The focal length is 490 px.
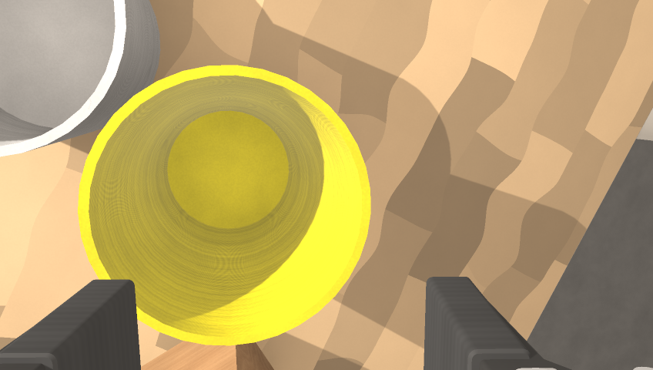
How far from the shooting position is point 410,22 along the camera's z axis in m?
0.246

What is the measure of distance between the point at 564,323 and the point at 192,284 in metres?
1.197

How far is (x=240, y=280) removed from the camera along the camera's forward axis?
19.5cm

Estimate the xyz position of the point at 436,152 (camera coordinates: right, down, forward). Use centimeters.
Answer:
(5.8, -1.7, 26.1)

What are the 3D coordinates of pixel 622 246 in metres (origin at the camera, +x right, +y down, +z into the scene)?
(0.698, 0.144, 1.166)

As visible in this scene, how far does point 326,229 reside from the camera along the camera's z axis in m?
0.189

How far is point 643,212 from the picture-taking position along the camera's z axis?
45.70 inches

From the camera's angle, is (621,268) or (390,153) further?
(621,268)

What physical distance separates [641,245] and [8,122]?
1.325 meters

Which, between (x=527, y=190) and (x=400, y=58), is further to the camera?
(x=527, y=190)

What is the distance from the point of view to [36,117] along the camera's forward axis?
0.216 m

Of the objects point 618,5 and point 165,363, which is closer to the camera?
point 165,363

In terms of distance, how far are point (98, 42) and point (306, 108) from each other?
0.113 meters

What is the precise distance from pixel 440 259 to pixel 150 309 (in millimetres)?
165

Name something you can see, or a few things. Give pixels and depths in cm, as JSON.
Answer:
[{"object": "cup", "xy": [226, 203], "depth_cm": 23.9}]

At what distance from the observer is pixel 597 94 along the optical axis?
0.274 metres

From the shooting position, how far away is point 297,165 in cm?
22.7

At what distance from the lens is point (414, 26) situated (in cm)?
24.6
